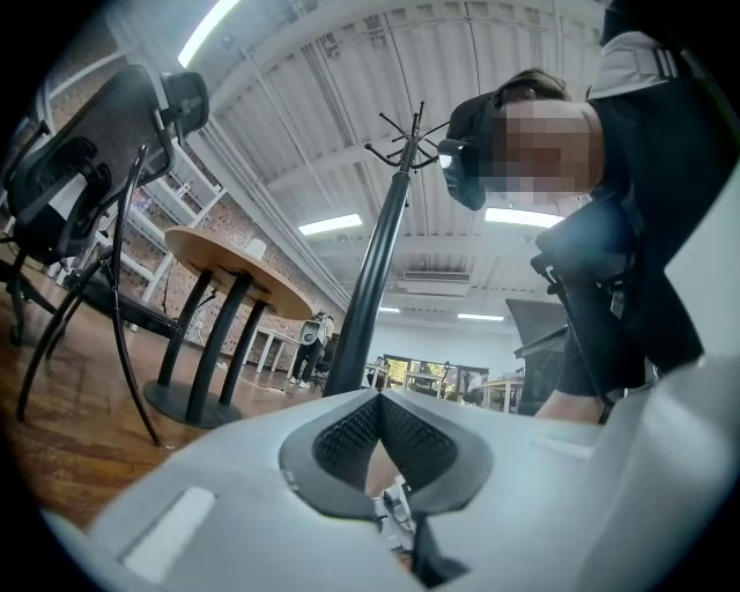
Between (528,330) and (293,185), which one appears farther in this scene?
(293,185)

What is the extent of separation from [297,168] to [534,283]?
16.906ft

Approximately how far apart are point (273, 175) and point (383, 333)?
16.347ft

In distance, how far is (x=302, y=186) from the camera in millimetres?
2548

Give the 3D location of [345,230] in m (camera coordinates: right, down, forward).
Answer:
(-0.589, -1.348, 3.325)

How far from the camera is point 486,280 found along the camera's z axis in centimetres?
357.3

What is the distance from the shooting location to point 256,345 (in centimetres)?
286.4

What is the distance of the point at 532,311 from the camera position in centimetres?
70.8

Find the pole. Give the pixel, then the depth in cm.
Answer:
(375, 279), 29.9 cm

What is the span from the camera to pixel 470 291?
13.127 feet

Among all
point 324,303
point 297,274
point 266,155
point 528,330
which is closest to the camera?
point 528,330

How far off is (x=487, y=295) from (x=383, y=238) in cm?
441.3

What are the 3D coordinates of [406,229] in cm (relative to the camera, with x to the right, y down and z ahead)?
(56.4, -122.8, 297.3)

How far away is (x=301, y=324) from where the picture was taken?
4008 mm

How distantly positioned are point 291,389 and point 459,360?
14.492 feet

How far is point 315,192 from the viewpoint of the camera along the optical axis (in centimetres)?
262.4

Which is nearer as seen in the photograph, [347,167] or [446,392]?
[347,167]

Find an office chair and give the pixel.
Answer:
[81,175]

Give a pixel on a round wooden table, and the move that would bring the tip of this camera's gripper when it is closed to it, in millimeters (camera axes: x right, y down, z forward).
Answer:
(231,260), offset (-563, -200, 453)

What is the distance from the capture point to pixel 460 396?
4.24 m
